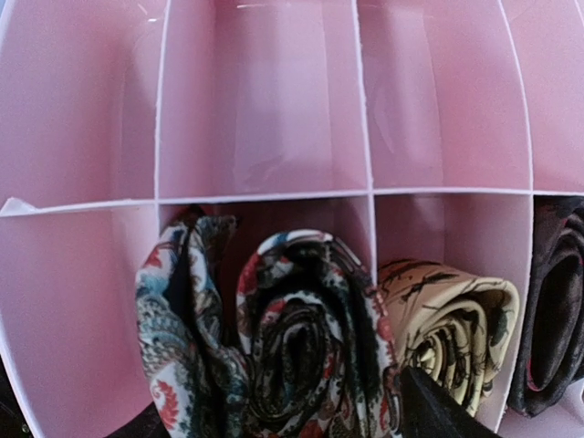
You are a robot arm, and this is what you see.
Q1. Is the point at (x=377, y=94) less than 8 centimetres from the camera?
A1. nope

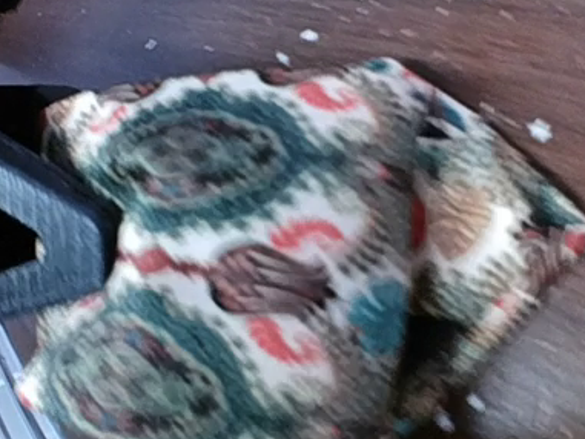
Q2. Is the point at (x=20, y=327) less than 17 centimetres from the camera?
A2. nope

